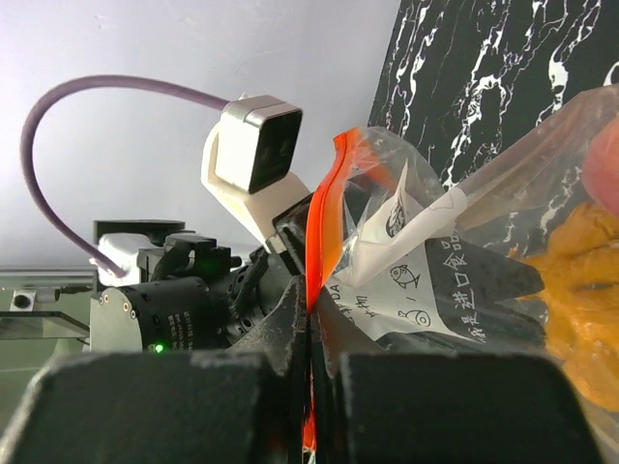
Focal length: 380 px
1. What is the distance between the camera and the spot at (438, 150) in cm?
approx. 44.5 cm
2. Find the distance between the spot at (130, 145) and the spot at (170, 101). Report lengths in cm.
approx. 10.3 cm
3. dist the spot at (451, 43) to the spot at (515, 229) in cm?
approx. 25.9 cm
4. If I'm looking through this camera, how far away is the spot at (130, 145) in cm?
approx. 61.7 cm
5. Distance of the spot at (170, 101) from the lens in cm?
approx. 59.1 cm
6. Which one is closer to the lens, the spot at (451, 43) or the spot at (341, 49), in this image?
the spot at (451, 43)
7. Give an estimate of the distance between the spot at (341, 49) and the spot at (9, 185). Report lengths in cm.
approx. 58.8 cm
